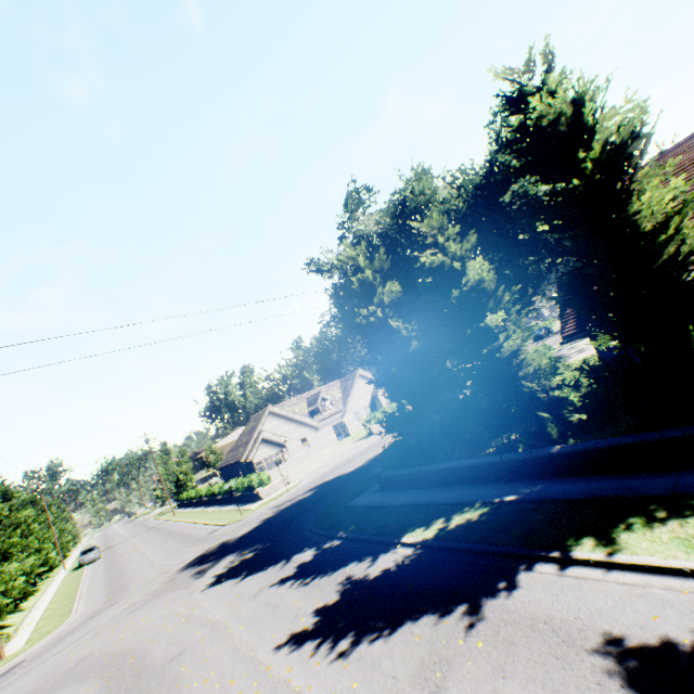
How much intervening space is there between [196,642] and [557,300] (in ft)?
47.3

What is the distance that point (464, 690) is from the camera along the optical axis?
504cm

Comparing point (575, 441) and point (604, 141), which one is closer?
point (604, 141)

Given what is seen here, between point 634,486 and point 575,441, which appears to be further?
point 575,441

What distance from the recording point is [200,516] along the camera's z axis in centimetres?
3472

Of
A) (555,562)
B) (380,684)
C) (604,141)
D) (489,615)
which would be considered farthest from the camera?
(604,141)

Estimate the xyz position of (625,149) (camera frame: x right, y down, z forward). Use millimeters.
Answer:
(6391, -4547, 7973)

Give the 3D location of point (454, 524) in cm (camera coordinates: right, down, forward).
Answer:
(302, 496, 971)

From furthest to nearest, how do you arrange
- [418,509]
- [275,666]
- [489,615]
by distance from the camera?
1. [418,509]
2. [275,666]
3. [489,615]

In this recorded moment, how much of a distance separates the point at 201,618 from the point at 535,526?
1095 cm

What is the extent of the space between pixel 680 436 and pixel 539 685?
612cm

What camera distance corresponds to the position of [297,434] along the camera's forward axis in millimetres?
42375

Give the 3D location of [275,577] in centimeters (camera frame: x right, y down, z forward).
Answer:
(-246, 798, 1202)

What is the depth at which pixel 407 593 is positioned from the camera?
25.7 feet

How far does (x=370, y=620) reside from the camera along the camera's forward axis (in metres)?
7.50

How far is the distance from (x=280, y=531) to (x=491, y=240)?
18.0 m

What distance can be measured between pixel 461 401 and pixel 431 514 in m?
4.57

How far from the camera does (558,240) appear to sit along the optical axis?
17.0 meters

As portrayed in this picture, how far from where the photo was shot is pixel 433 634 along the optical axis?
20.7 feet

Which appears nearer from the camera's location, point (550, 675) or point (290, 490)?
point (550, 675)

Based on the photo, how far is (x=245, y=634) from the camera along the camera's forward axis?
30.3 ft

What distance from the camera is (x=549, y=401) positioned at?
1061cm

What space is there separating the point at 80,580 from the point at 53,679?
23199mm
